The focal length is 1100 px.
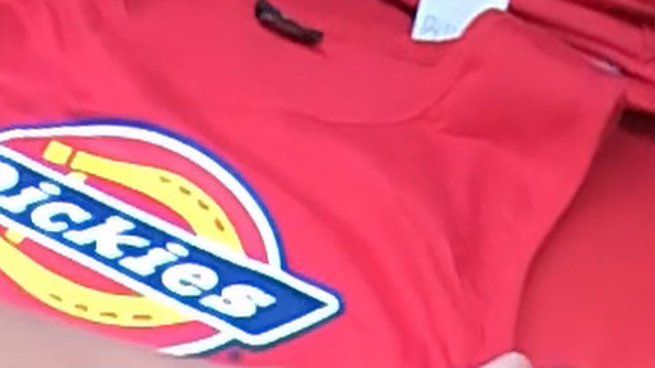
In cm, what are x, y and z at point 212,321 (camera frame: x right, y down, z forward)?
(-5.1, 6.0, 48.4)

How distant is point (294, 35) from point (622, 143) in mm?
196

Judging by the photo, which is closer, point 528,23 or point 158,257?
point 158,257

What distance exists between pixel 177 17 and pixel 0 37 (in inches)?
4.46

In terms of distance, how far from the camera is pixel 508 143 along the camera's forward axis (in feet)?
1.861

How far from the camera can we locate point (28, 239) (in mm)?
510

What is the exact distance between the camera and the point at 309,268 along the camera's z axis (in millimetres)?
507

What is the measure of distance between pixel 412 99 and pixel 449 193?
0.263 ft

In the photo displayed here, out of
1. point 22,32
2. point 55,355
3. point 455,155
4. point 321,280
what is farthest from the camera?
point 22,32

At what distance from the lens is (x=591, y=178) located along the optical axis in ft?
1.815

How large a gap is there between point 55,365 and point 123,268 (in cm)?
17.5

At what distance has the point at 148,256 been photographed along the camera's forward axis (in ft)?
1.658

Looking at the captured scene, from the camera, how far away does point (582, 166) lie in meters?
0.553

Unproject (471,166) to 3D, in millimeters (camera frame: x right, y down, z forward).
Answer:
(74, -9, 562)

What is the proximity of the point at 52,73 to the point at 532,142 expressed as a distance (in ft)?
0.847

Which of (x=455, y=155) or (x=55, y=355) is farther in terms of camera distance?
(x=455, y=155)

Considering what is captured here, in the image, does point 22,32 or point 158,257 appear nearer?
point 158,257

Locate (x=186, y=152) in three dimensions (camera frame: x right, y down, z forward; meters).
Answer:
(-0.071, -0.016, 0.548)

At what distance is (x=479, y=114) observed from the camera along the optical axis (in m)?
0.578

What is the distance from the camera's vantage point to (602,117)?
571mm

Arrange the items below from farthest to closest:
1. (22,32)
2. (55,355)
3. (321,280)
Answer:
(22,32) > (321,280) > (55,355)

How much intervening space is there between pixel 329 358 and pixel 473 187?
131 millimetres

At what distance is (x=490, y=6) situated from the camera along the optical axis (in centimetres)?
62.6
